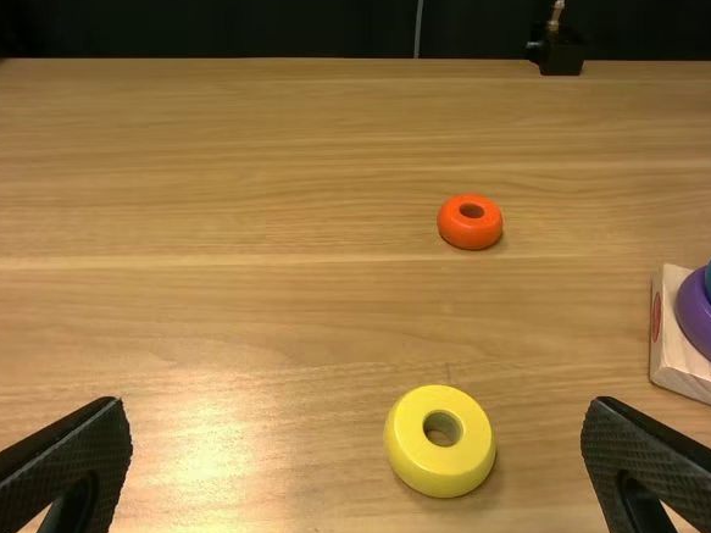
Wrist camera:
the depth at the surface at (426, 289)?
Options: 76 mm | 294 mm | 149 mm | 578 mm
294 mm
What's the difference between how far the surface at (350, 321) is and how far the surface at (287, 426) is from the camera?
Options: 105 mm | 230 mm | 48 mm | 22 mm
48 mm
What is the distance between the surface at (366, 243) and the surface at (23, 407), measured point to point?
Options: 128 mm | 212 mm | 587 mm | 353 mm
212 mm
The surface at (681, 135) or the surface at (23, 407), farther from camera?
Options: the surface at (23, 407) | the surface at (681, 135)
the surface at (681, 135)
